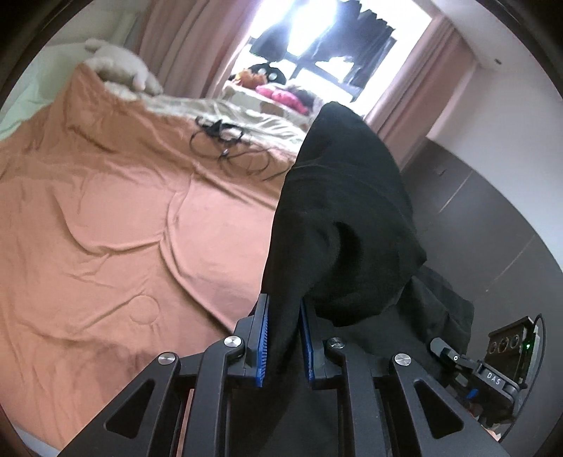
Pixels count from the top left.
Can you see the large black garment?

Yes.

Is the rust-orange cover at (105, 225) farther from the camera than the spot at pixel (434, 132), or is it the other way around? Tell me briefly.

The spot at pixel (434, 132) is the farther one.

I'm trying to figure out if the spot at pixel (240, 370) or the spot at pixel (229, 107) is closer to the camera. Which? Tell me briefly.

The spot at pixel (240, 370) is closer to the camera.

